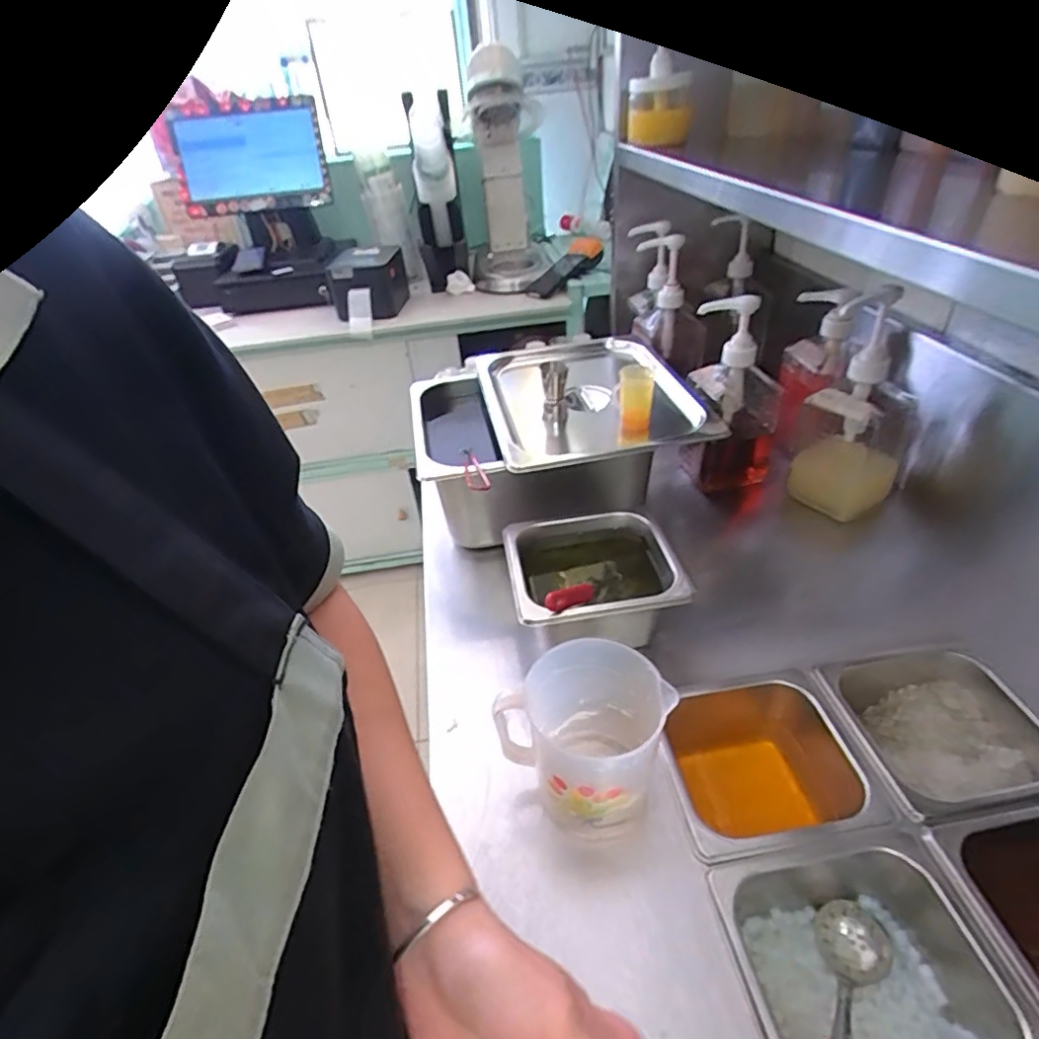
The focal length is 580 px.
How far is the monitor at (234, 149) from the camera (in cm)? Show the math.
Endpoints: (172, 154), (325, 154)
True size ≈ 36.3 cm
Size in pixels = 325 - 172 = 153 px
Distance = focal length * true size / size in pixels = 580 * 36.3 / 153 = 137.6 cm
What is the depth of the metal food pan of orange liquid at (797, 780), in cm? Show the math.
Endpoints: (694, 853), (898, 805)
True size ≈ 20.1 cm
Size in pixels = sqrt((898 - 694)^2 + (853 - 805)^2) = 210 px
Distance = focal length * true size / size in pixels = 580 * 20.1 / 210 = 55.5 cm
